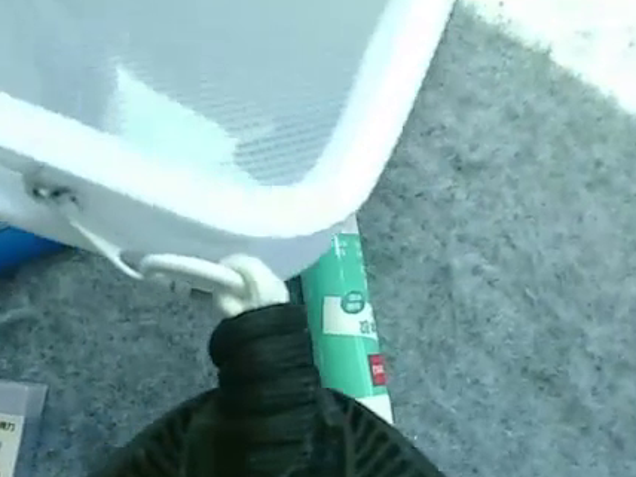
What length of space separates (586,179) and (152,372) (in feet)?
0.496

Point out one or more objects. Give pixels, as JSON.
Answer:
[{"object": "slider", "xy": [48, 195]}]

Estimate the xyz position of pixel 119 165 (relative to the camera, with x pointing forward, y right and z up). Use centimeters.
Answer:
(11.1, -3.3, 1.2)

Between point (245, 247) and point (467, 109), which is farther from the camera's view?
point (467, 109)

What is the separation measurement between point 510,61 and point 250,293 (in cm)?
15.4

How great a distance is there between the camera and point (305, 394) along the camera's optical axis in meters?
0.110

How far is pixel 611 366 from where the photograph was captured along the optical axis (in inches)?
8.12

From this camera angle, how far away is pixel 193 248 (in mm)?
117

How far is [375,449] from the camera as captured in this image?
0.107 metres

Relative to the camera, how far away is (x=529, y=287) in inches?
8.32

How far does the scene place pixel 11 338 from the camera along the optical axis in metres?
0.204

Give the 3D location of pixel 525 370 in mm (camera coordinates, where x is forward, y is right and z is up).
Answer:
(206, 64, -41)

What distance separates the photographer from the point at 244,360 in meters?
0.110

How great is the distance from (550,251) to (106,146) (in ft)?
0.494

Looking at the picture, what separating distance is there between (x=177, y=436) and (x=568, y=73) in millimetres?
182

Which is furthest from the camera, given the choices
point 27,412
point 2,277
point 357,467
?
point 2,277

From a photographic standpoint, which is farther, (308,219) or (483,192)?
(483,192)

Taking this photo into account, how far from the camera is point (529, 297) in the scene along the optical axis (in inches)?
8.29
